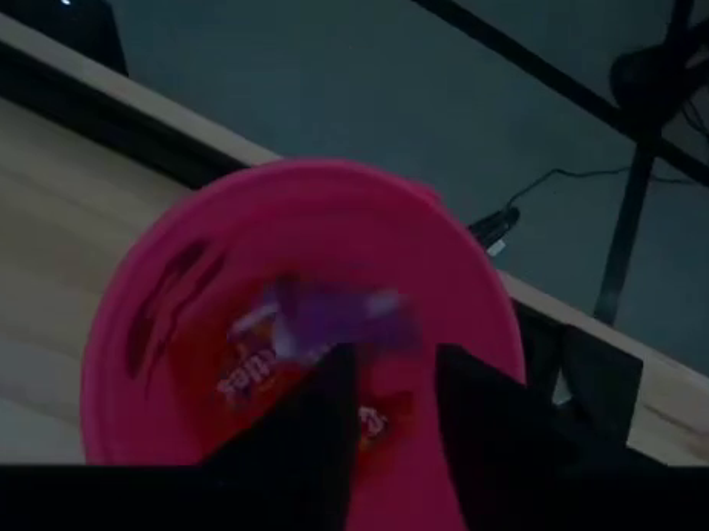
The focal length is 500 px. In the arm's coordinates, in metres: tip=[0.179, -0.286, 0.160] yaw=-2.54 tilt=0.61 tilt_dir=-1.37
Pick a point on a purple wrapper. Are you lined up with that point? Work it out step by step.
Purple wrapper: at (337, 320)
Going straight down, the gripper lands at: (290, 370)
Error right in the picture ~ 0.016 m
Error up in the picture ~ 0.023 m
Picture right, in the arm's axes = (cos(yaw), sin(yaw)) = (cos(-2.54), sin(-2.54)) = (-0.824, -0.566)
Picture up, in the arm's axes = (-sin(yaw), cos(yaw)) = (0.566, -0.824)
Move = error right * picture right + error up * picture up = 0.016 * (-0.824, -0.566) + 0.023 * (0.566, -0.824) = (0.000, -0.028) m
New position = tip + move = (0.179, -0.286) + (0.000, -0.028) = (0.179, -0.314) m
Distance to move = sqrt(0.000**2 + (-0.028)**2) = 0.028 m
Lined up (within 0.02 m)? 0.028 >= 0.02, so no
